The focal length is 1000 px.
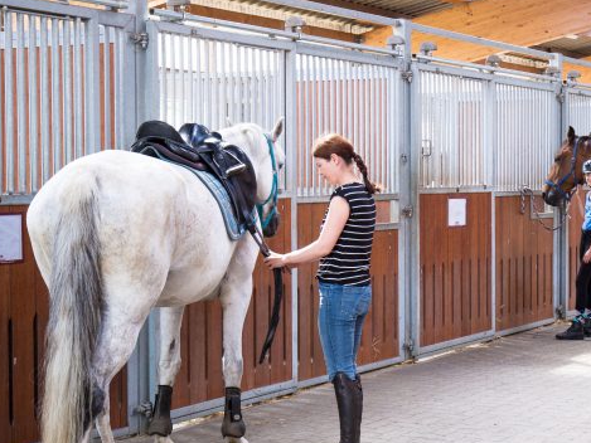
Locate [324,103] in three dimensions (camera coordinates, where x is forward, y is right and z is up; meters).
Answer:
(6.89, 0.20, 0.81)

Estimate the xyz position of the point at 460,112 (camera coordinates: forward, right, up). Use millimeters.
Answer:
(8373, 1396, 924)

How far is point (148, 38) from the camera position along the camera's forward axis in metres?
5.64

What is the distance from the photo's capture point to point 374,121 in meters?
7.40

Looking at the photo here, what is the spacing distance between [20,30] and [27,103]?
0.36 m

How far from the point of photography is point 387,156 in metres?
7.55

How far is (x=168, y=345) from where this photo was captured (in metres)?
5.23

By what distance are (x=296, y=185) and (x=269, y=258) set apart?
6.40 feet

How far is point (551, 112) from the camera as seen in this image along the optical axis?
9755 mm

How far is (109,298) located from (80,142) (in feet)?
4.95

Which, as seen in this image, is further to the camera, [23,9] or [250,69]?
[250,69]

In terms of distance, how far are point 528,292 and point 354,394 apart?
498 cm

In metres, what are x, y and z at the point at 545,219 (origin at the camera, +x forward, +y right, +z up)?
(9.53, 2.42, 0.01)

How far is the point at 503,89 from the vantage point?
898 cm

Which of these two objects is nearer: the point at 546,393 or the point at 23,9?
the point at 23,9

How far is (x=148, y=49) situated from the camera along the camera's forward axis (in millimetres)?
5663

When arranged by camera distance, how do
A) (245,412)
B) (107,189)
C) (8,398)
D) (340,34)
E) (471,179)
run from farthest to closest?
(340,34) → (471,179) → (245,412) → (8,398) → (107,189)

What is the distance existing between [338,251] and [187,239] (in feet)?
2.25

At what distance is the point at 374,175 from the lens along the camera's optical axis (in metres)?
7.45

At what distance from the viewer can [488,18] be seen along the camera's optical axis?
15869 mm

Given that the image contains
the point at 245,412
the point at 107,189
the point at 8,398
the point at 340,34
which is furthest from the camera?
the point at 340,34

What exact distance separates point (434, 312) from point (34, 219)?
4.43 meters

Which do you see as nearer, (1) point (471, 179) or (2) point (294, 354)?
(2) point (294, 354)
